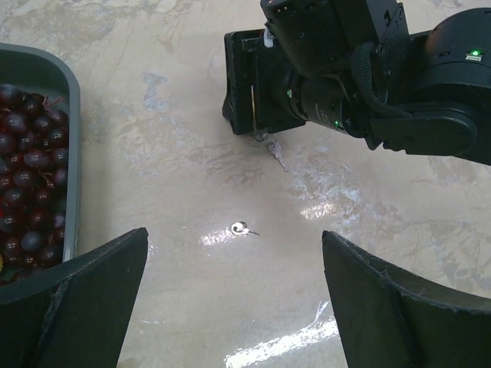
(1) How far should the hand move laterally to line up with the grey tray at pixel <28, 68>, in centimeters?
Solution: left 23.3 cm
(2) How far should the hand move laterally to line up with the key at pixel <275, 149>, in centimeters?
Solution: right 4.2 cm
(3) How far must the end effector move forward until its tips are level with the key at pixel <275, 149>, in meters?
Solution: 0.220 m
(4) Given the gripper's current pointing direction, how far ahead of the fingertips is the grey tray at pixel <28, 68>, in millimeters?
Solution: 232 mm
